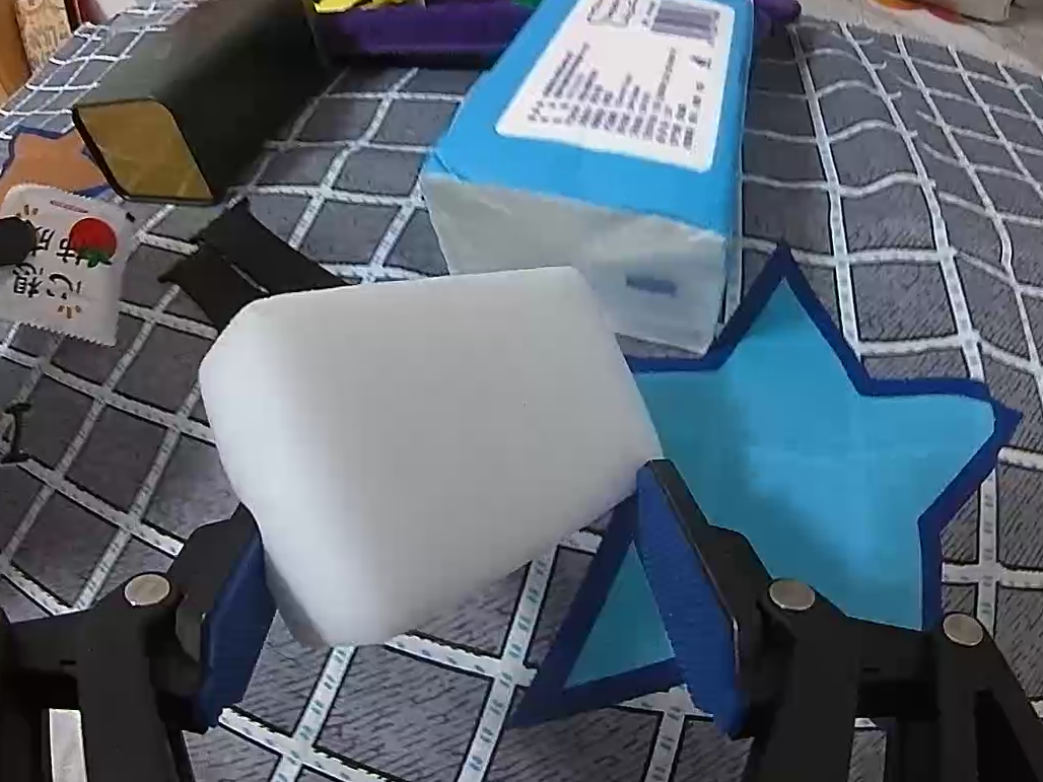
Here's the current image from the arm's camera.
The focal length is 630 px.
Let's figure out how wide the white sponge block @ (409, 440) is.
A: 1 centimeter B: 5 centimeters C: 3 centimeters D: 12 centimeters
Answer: B: 5 centimeters
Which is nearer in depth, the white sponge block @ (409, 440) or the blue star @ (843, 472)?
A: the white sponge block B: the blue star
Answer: A: the white sponge block
